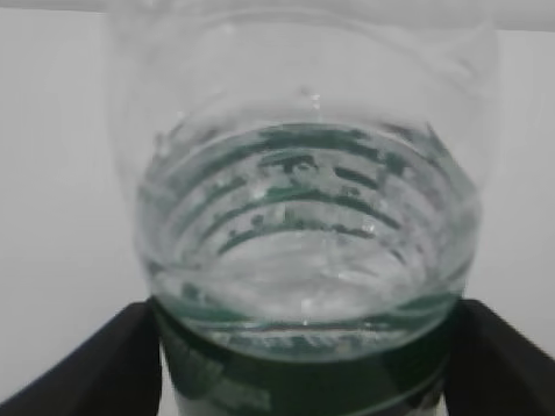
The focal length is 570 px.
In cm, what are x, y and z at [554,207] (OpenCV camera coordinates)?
(11.1, 0.0, 22.6)

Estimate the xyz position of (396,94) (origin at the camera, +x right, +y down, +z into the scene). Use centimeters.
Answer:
(6.4, -6.1, 30.4)

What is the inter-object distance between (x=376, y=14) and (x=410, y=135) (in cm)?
15.1

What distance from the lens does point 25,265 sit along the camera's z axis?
217 mm

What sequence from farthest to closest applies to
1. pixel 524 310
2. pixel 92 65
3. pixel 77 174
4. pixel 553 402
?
pixel 92 65 → pixel 77 174 → pixel 524 310 → pixel 553 402

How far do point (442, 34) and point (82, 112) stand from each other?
224 mm

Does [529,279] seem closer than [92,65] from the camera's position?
Yes

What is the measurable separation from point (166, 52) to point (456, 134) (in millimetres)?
186

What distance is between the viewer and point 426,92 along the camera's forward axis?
303 mm

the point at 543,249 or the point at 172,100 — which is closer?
the point at 543,249

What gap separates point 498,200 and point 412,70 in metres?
0.121

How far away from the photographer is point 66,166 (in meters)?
0.266

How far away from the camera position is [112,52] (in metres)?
0.359

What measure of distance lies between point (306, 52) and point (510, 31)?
130 millimetres

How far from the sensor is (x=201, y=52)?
354mm

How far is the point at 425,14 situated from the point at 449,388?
1.063 ft

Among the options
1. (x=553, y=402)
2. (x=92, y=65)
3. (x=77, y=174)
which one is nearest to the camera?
(x=553, y=402)

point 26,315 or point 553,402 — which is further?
point 26,315

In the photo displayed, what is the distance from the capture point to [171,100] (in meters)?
0.310

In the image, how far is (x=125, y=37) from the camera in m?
0.375

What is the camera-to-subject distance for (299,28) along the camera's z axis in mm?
378

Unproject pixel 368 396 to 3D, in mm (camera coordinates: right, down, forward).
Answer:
(14, 30, 90)

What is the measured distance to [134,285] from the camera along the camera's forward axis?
8.13 inches
